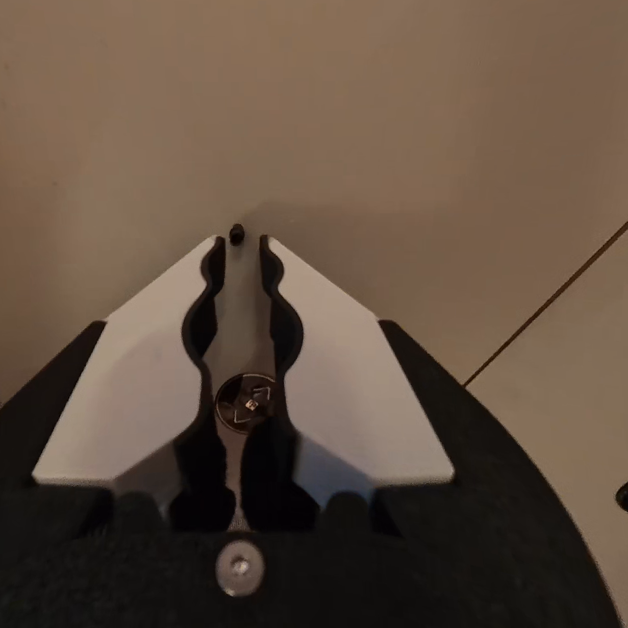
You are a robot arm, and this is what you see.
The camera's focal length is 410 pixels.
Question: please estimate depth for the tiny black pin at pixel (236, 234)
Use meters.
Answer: 0.153

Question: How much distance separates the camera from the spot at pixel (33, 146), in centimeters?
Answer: 13.2

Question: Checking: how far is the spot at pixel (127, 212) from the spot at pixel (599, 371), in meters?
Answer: 0.225

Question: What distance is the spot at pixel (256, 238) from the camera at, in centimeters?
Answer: 16.2

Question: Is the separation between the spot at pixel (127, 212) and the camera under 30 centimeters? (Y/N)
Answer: Y

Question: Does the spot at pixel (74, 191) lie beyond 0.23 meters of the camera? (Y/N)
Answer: N

